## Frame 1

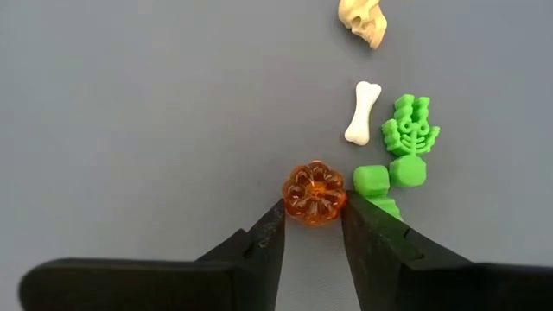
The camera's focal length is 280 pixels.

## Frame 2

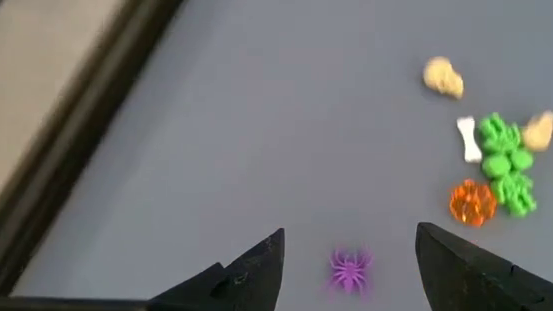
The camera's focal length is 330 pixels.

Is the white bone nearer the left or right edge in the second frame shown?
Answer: right
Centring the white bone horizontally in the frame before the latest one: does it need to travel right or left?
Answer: left
